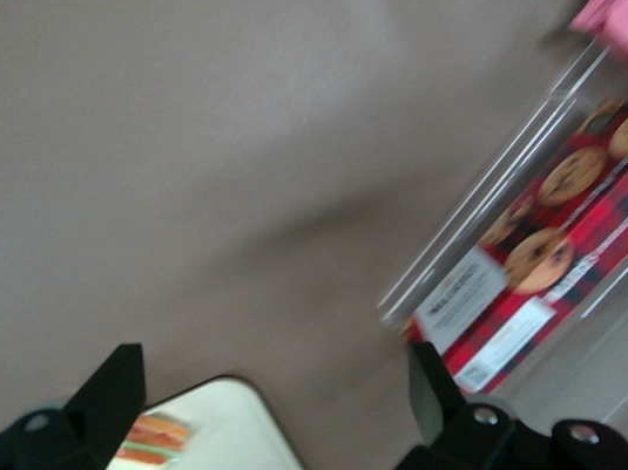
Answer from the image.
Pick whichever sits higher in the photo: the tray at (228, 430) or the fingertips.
the fingertips
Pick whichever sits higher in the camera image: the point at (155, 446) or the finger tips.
the finger tips
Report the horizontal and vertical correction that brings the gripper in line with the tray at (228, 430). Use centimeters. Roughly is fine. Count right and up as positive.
[-7, -21]
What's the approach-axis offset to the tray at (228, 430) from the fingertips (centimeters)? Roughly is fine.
25
